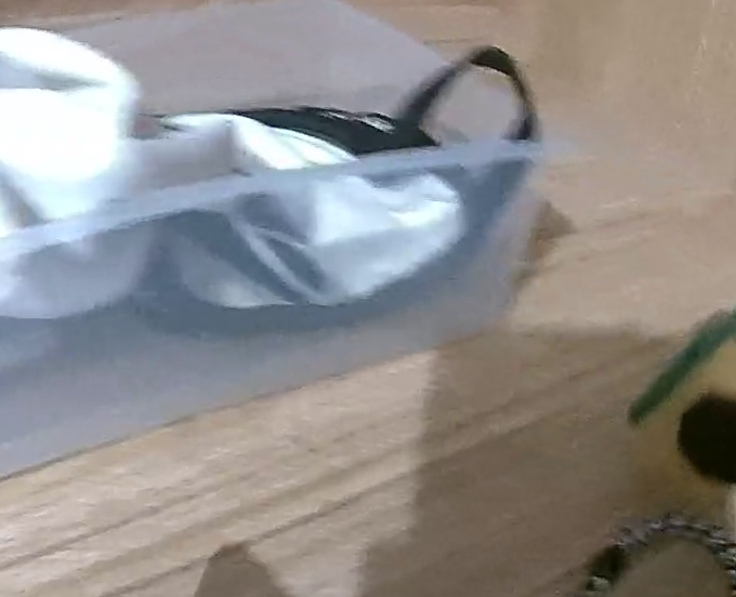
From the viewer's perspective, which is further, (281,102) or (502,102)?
(281,102)

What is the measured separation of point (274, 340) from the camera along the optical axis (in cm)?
18.0

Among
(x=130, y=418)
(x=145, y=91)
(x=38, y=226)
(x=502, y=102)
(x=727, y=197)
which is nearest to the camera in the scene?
(x=38, y=226)

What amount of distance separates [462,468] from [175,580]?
0.273ft

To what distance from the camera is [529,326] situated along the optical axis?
0.757 feet

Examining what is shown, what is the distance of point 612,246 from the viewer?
0.281 m

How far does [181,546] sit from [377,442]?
62 mm

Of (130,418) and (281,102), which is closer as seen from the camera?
(130,418)

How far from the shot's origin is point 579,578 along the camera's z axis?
15.5cm

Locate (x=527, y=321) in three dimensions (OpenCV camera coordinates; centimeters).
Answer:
(5.7, 0.7, 23.3)

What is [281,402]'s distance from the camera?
19.2 cm

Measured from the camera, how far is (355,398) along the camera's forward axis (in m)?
0.196

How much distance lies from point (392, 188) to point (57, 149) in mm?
78

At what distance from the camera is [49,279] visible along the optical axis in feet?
0.428

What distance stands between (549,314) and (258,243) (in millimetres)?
125

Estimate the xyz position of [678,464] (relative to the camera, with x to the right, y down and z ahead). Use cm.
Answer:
(7.2, 3.5, 13.9)

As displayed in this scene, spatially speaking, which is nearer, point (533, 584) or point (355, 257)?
point (533, 584)

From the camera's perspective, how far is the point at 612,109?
1.354ft

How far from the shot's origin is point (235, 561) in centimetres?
15.0

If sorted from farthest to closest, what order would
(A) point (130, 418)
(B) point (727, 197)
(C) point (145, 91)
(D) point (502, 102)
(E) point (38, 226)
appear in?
(B) point (727, 197), (C) point (145, 91), (D) point (502, 102), (A) point (130, 418), (E) point (38, 226)

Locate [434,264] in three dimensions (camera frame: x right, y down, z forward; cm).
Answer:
(1.9, -1.0, 19.0)

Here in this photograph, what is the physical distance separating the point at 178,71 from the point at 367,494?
198 millimetres

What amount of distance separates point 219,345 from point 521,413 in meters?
0.092
